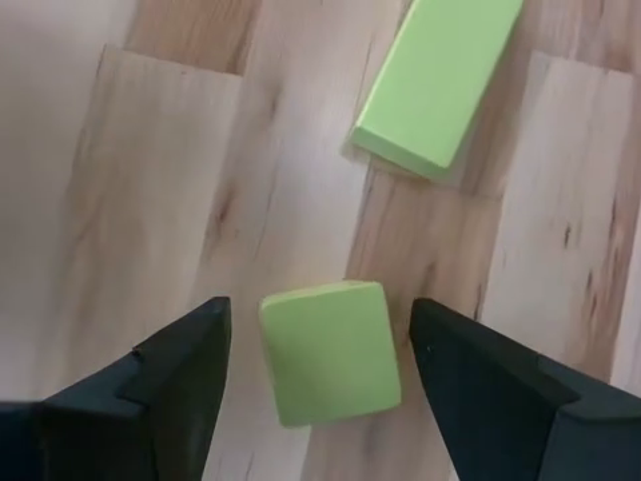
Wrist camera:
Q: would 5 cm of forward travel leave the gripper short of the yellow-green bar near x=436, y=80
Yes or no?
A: No.
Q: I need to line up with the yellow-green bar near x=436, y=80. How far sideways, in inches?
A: Right: 1.3 in.
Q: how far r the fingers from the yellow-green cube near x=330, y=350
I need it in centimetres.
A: 0.9 cm.
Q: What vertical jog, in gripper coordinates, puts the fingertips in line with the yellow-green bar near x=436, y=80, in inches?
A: Up: 2.3 in.
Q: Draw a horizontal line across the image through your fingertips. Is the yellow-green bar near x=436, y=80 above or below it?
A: Above.
